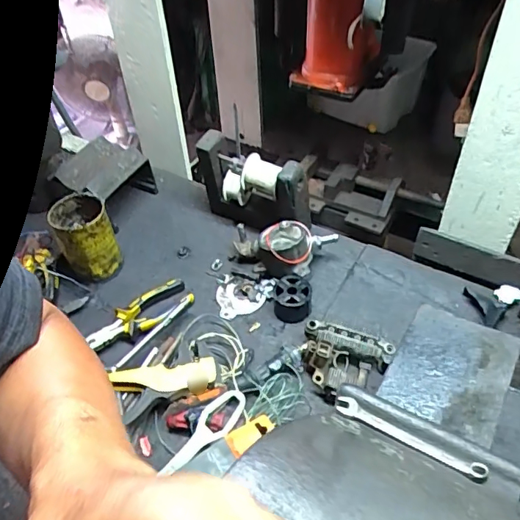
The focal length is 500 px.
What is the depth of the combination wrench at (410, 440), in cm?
37.3
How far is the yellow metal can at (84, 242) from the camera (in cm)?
72.4
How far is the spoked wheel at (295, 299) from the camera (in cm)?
68.0
